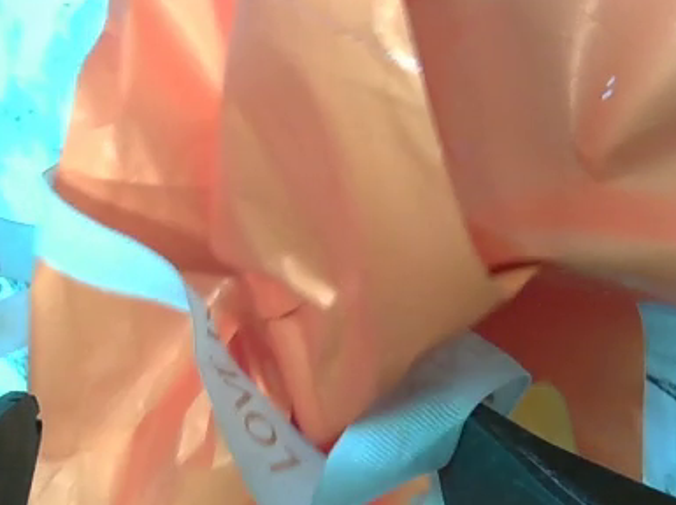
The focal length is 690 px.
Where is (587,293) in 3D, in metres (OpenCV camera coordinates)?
(0.062, 0.011, 0.180)

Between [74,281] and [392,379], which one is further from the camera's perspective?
[74,281]

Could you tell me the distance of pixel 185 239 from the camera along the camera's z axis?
0.17m

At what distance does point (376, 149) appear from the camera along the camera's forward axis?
10.8 cm

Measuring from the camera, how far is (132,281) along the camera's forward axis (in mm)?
178

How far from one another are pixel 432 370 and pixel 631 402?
0.253ft

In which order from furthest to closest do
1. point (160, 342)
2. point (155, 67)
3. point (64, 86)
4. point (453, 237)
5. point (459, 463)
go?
point (64, 86) > point (160, 342) > point (155, 67) > point (459, 463) > point (453, 237)

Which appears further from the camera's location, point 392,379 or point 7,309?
point 7,309

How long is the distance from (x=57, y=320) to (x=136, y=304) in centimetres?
2.5

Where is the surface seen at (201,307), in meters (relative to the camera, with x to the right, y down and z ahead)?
(-0.031, 0.013, 0.155)

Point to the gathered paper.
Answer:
[276, 155]

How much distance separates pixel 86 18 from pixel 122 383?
0.602 ft

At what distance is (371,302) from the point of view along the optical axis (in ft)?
0.38

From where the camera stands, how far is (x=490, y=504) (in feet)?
0.37

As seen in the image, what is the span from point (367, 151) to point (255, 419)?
0.06 metres

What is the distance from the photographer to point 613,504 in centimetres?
8.5

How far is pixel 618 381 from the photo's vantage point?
0.18 meters

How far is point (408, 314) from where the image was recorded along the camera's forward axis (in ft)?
0.38
